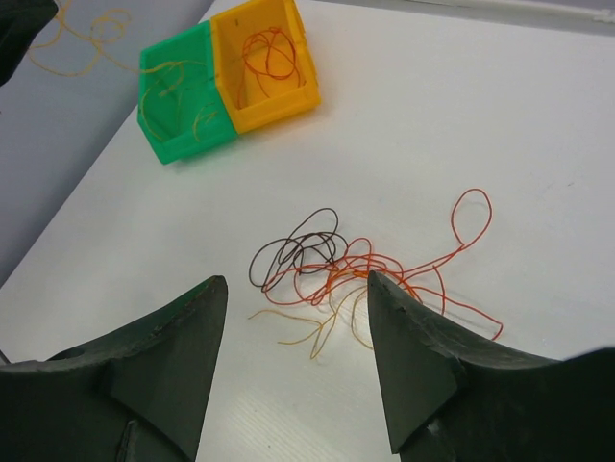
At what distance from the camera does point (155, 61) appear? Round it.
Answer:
57 cm
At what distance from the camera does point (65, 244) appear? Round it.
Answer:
57 cm
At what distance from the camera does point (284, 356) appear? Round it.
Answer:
40 cm
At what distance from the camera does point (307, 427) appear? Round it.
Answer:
36 cm
